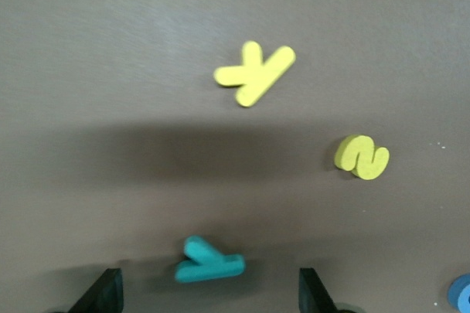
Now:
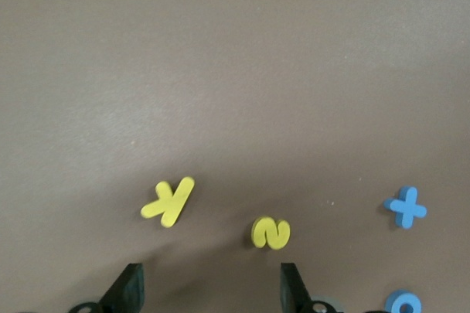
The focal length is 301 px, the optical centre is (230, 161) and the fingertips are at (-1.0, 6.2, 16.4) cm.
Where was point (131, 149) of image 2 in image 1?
out of view
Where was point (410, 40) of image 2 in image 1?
out of view
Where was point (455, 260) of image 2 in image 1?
out of view
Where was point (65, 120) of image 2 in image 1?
out of view
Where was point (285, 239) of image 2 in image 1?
[378, 171]
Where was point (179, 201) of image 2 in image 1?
[268, 76]
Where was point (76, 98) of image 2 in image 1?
out of view
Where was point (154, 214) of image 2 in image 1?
[231, 83]
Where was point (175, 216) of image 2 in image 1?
[257, 95]
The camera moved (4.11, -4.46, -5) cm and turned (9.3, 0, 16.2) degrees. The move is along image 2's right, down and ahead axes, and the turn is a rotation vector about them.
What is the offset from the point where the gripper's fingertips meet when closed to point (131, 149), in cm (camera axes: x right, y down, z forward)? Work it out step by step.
Same point in image 1: out of view, so can't triangulate
Depth ≈ 18.7 cm
Right of the camera = (x - centre x) * depth / focal length = (131 - 230) * 18.7 / 301 = -6.2 cm
Down from the camera = (y - centre y) * depth / focal length = (149 - 161) * 18.7 / 301 = -0.7 cm
From the fingertips = (right, down, depth) - fingertips = (-6.2, -0.7, 18.7) - (-1.0, 6.2, 16.4) = (-5.2, -6.9, 2.3) cm
Between the fingers? no
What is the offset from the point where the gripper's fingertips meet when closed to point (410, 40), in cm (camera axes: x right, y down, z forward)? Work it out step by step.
Same point in image 1: out of view, so can't triangulate
Depth ≈ 21.9 cm
Right of the camera ≈ 13.3 cm
Down from the camera ≈ -9.0 cm
From the fingertips = (right, down, depth) - fingertips = (13.3, -9.0, 21.9) - (-1.0, 6.2, 16.4) = (14.3, -15.2, 5.5) cm
Between the fingers? no
